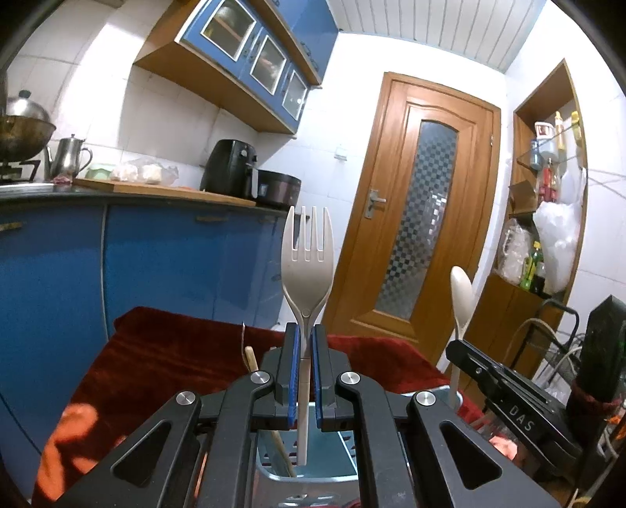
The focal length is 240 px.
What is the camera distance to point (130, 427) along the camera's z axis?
14.9 centimetres

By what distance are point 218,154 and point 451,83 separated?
159.9cm

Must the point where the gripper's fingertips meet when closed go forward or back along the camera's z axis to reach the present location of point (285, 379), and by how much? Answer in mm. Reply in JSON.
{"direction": "back", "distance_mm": 50}

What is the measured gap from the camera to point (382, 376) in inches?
14.36

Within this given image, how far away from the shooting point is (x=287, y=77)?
42.28 inches

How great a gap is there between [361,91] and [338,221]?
94.2cm

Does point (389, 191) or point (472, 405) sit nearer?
point (472, 405)

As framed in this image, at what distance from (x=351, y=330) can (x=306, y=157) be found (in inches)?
46.51

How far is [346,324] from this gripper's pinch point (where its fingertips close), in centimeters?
148.7

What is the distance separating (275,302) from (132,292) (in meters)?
1.081

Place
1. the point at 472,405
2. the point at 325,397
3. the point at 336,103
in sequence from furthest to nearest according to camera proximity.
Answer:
the point at 336,103 > the point at 472,405 > the point at 325,397

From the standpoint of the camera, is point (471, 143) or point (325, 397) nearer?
point (325, 397)

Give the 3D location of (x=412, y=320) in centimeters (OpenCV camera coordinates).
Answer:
(67.2, 34.0, 142.3)

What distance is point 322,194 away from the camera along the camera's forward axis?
4.868ft

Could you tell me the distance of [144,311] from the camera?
0.354 m

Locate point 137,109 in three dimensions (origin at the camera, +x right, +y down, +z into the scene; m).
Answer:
(-0.718, -0.666, 0.659)

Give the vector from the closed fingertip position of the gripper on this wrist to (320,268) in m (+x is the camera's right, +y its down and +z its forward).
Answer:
(0.007, -0.034, -0.013)

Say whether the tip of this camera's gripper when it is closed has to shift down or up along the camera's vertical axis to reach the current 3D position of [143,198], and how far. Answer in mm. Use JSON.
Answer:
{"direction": "up", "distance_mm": 194}

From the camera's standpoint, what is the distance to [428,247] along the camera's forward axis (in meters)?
1.344

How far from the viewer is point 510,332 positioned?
73.5cm

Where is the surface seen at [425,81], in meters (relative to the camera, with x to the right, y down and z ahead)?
(0.800, -1.269, 1.132)

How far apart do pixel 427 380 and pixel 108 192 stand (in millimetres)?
699

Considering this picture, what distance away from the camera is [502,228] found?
1055 mm

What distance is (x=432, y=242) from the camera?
133.1 cm

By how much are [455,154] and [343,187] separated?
78.1 cm

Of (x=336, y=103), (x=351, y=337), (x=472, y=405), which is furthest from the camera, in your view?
(x=336, y=103)

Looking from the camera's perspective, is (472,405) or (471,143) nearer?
(472,405)
